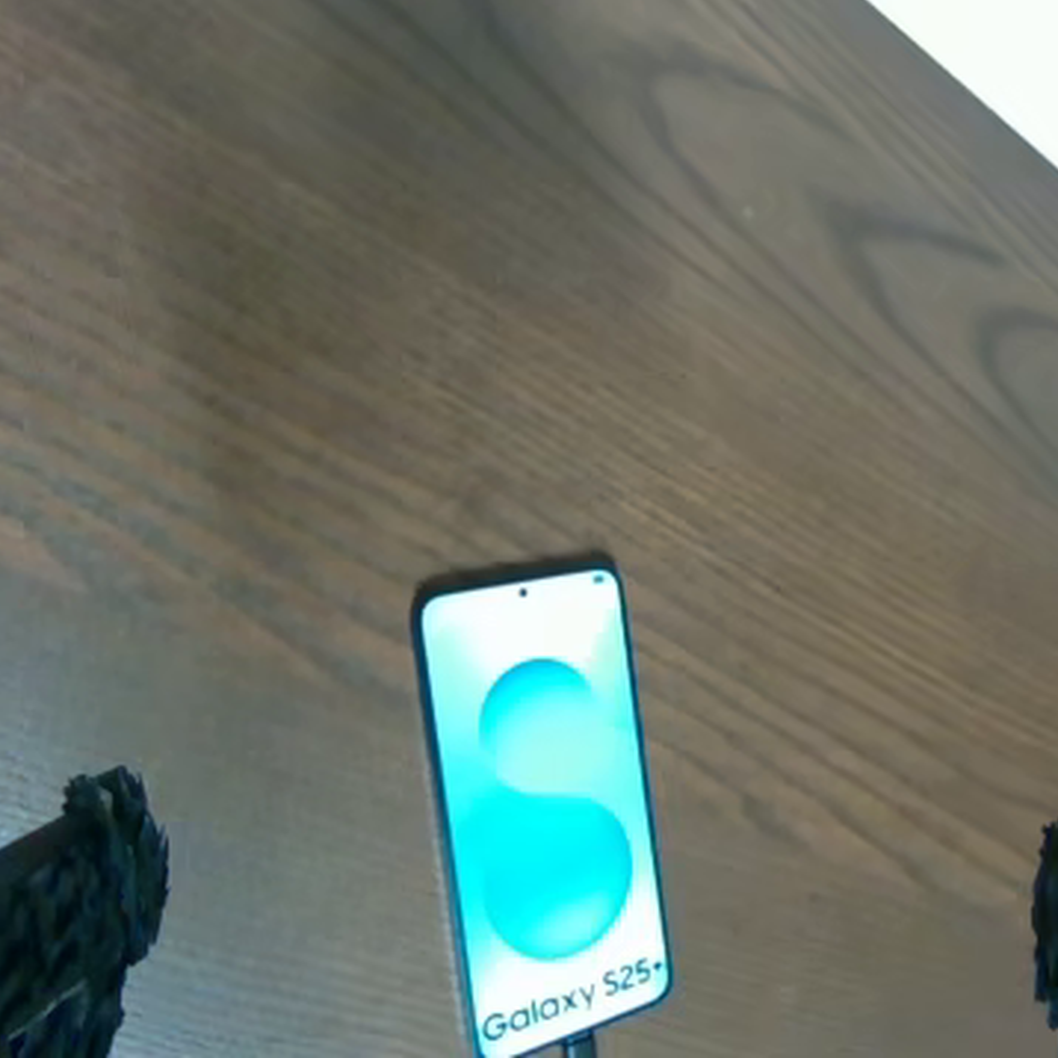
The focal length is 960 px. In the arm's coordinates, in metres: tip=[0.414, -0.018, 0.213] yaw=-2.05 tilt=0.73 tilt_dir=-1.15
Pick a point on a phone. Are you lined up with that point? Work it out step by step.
Phone: at (521, 628)
Spot straight below the gripper: (237, 694)
Error right in the picture ~ 0.087 m
Error up in the picture ~ 0.021 m
Picture right, in the arm's axes = (cos(yaw), sin(yaw)) = (cos(-2.05), sin(-2.05)) = (-0.461, -0.887)
Picture up, in the arm's axes = (-sin(yaw), cos(yaw)) = (0.887, -0.461)
Move = error right * picture right + error up * picture up = 0.087 * (-0.461, -0.887) + 0.021 * (0.887, -0.461) = (-0.021, -0.087) m
Goal = tip + move = (0.414, -0.018) + (-0.021, -0.087) = (0.393, -0.105) m
Length of the move = sqrt((-0.021)**2 + (-0.087)**2) = 0.089 m
Lined up (within 0.02 m)? 0.089 >= 0.02, so no
